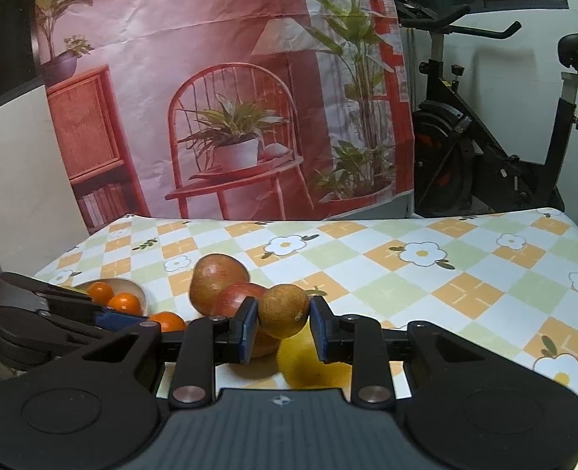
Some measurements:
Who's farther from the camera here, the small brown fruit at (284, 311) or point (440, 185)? The more distant is point (440, 185).
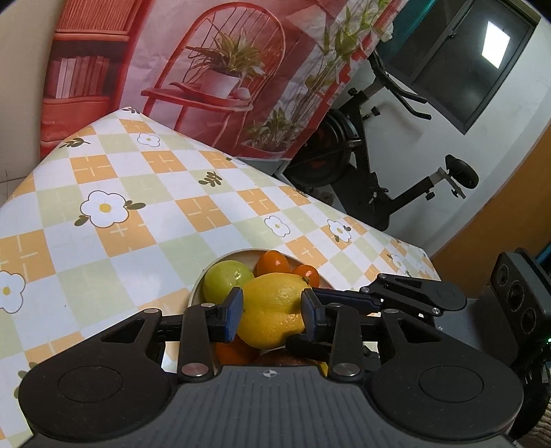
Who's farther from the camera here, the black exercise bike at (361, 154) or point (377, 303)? The more distant is the black exercise bike at (361, 154).
